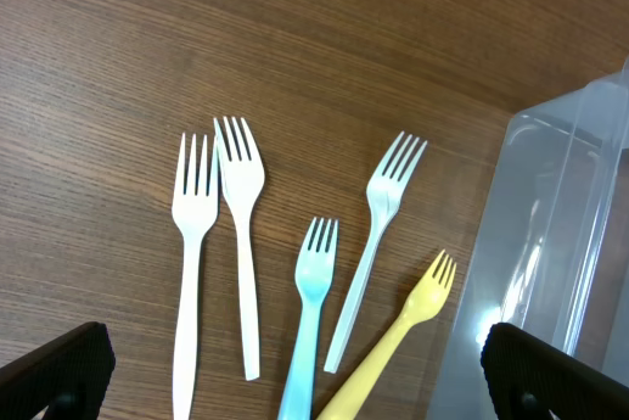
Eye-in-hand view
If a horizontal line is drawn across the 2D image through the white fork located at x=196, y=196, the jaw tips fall below it.
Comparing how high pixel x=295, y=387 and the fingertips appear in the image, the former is lower.
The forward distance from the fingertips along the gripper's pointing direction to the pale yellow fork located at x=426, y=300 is 5.7 inches.
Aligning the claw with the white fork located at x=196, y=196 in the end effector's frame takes 2.5 inches to the left and 1.2 inches down.
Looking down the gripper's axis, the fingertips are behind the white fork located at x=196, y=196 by 5.8 inches.
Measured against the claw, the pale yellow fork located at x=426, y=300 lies right.
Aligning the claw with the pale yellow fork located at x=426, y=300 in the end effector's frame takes 3.4 inches to the right and 4.3 inches down.
